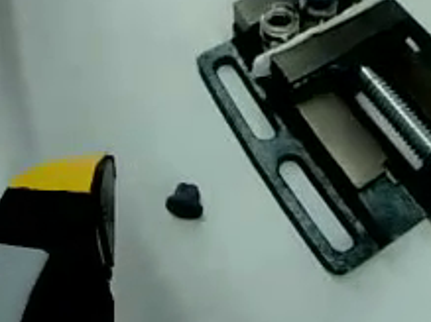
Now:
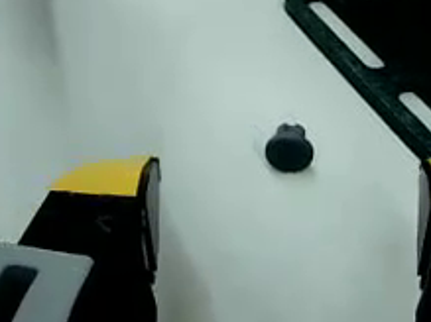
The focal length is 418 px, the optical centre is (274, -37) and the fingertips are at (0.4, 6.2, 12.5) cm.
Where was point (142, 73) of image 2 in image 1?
[78, 119]
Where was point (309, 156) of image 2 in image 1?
[199, 210]
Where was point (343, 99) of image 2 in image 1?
[236, 161]
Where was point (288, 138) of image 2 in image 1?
[182, 199]
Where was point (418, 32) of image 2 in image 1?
[299, 119]
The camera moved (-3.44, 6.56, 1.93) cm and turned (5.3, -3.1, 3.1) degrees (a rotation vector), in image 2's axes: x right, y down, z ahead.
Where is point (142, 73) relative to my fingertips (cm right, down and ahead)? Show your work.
Same point in image 1: (78, 119)
Lens distortion: too large to triangulate
Depth ≈ 19.1 cm
Right of the camera ≈ -6.4 cm
Down from the camera ≈ 5.4 cm
From the fingertips = (right, down, depth) − fingertips = (-6.4, 5.4, 19.1) − (0.4, 6.2, 12.5) = (-6.8, -0.8, 6.6) cm
Would the fingertips close on that exact spot? no
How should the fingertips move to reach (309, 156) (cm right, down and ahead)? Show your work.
Same point in image 1: (199, 210)
Lens distortion: too large to triangulate
Depth ≈ 14.6 cm
Right of the camera ≈ 1.3 cm
Down from the camera ≈ 7.3 cm
From the fingertips = (right, down, depth) − fingertips = (1.3, 7.3, 14.6) − (0.4, 6.2, 12.5) = (0.9, 1.1, 2.1) cm
Would the fingertips close on that exact spot? no
